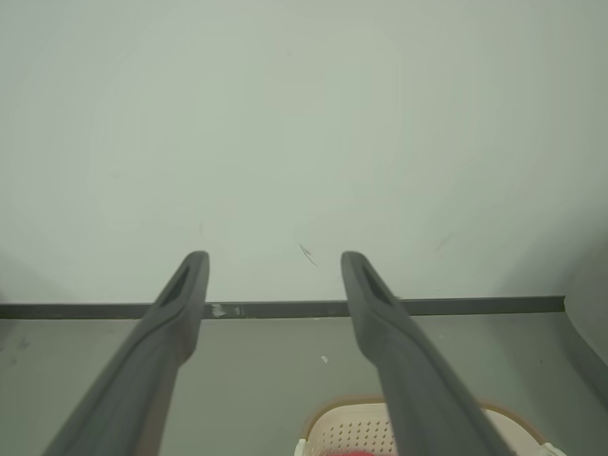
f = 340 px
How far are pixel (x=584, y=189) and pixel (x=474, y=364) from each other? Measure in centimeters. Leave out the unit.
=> 36.5
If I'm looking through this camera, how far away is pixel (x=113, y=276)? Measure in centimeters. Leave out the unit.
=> 68.3
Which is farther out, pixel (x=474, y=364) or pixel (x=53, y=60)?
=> pixel (x=474, y=364)
